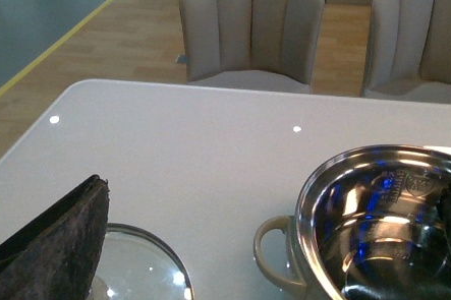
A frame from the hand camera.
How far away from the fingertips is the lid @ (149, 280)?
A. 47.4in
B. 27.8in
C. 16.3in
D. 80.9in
C.
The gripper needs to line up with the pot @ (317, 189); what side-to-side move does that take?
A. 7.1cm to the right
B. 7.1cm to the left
A.
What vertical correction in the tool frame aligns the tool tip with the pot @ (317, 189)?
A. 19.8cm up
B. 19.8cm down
B.
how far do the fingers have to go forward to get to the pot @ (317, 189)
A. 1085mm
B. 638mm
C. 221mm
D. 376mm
C.
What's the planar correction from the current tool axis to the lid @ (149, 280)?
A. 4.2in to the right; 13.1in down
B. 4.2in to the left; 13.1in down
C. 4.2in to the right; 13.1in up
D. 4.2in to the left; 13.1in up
B.
